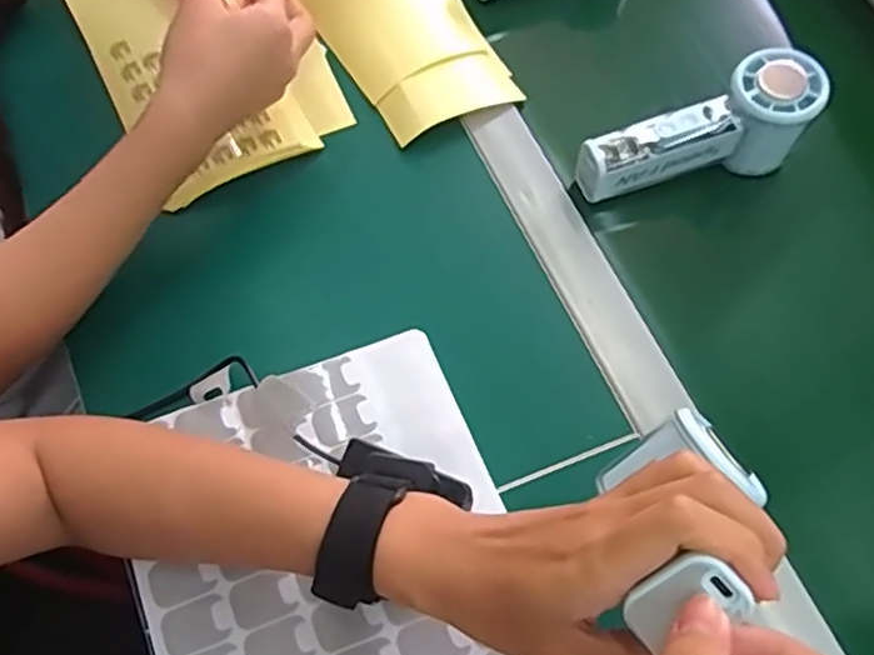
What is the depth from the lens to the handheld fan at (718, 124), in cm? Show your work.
Edges: (586, 202), (827, 74)
Real span parallel to the image plane ≈ 17.9 cm
Apparent span = √((827 − 586)² + (202 − 74)²) = 273 px
Focal length ≈ 740 px
Distance from the camera = focal length × real span ÷ apparent span = 740 × 17.9 ÷ 273 = 48.5 cm
